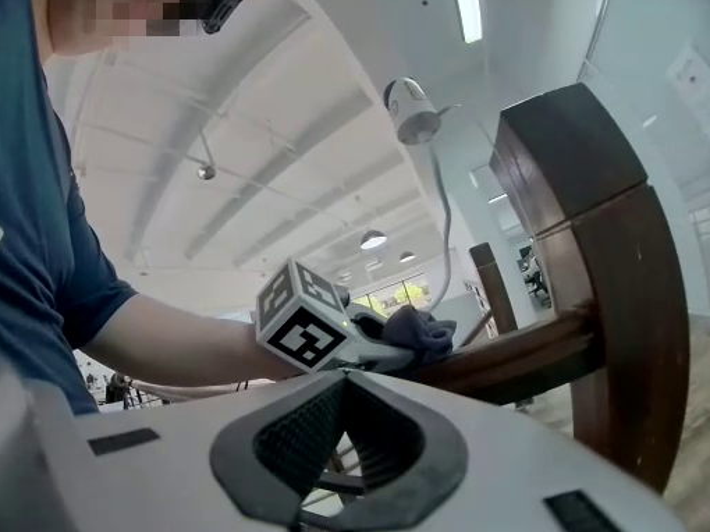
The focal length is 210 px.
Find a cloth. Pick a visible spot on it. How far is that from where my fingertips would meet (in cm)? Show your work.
Where the fingertips would meet: at (338, 371), depth: about 10.7 cm
Cloth: at (411, 329), depth: about 25.4 cm
Forward = object depth - fingertip depth = 25.4 - 10.7 = 14.7 cm
Right of the fingertips: about 8.1 cm
Down from the fingertips: about 1.9 cm
Straight-line distance = sqrt(forward^2 + right^2 + down^2) = sqrt(14.7^2 + 8.1^2 + 1.9^2) = 16.9 cm
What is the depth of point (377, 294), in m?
7.29
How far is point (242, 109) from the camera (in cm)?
200.8
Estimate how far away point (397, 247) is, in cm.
695.9
